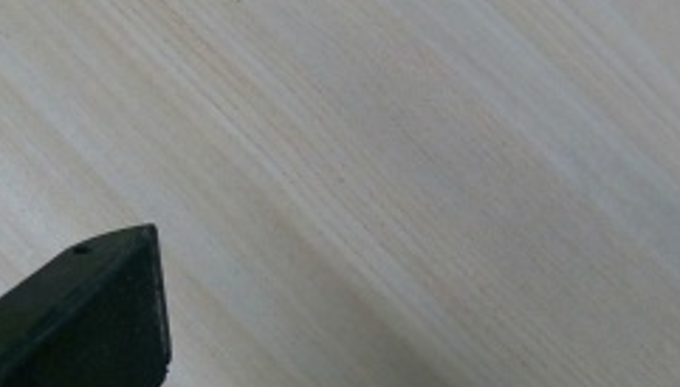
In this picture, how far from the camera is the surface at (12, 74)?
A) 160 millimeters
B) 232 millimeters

A

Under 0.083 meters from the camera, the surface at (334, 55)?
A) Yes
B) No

B

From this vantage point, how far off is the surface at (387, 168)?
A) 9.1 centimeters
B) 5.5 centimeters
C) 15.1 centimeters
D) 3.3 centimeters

C

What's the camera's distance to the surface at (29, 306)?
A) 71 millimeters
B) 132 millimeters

A

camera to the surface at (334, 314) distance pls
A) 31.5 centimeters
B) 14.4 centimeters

B

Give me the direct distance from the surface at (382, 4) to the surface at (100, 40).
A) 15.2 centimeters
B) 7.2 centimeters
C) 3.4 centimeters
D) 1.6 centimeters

B

